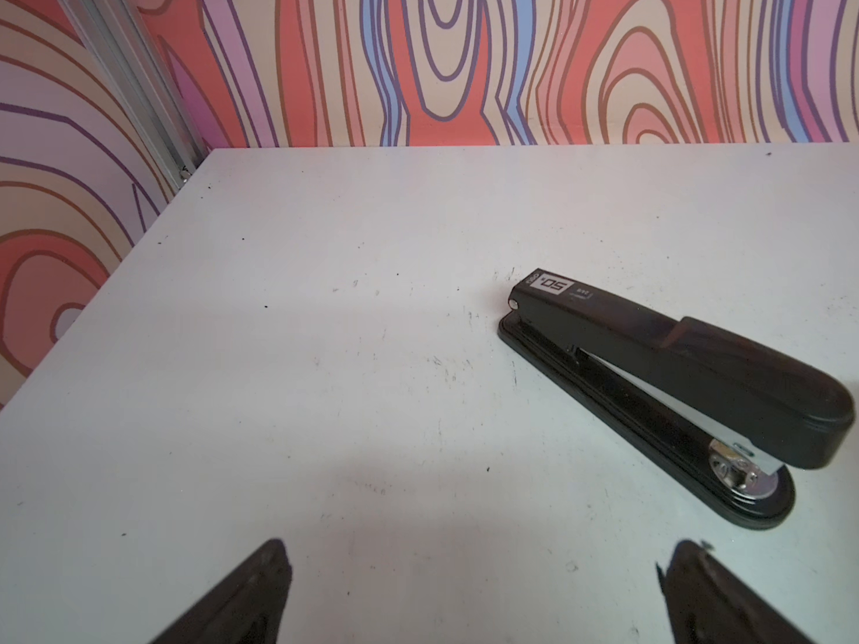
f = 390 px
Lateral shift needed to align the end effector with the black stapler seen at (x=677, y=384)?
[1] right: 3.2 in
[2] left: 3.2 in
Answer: [1]
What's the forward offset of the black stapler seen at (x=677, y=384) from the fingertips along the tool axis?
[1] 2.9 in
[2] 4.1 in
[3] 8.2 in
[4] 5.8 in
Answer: [1]
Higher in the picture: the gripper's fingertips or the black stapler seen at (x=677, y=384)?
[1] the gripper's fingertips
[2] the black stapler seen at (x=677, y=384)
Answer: [2]
